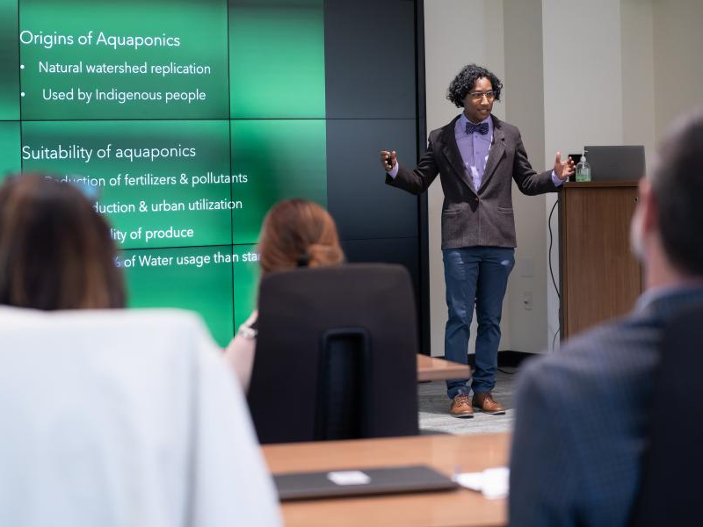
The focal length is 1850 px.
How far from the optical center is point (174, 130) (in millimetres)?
10836

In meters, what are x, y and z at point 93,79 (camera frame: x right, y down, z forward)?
(-1.48, -1.05, 10.56)

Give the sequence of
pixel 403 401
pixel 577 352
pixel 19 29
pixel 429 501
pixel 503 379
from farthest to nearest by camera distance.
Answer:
pixel 503 379, pixel 19 29, pixel 403 401, pixel 429 501, pixel 577 352

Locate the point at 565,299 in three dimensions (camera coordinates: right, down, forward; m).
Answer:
(1.25, 0.21, 10.78)

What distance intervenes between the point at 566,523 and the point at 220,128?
30.3 ft

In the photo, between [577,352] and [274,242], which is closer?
[577,352]

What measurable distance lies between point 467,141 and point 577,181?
0.71 metres

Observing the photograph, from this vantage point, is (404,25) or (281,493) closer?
(281,493)

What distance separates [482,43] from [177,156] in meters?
3.16

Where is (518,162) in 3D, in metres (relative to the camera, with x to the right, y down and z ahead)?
(0.97, -0.59, 10.78)

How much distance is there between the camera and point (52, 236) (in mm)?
2170

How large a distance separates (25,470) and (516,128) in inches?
354

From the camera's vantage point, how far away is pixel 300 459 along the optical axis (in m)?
3.33

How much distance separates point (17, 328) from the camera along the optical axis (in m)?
1.90

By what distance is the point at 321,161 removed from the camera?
11.4 meters

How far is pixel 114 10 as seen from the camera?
10.6 metres

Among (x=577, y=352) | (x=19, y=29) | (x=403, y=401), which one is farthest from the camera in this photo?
(x=19, y=29)

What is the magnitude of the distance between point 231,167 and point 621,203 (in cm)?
232

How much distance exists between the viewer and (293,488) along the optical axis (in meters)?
2.87

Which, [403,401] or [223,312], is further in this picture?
[223,312]

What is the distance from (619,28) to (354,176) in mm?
2665

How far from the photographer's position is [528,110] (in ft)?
42.0

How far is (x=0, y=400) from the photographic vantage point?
1.92 metres
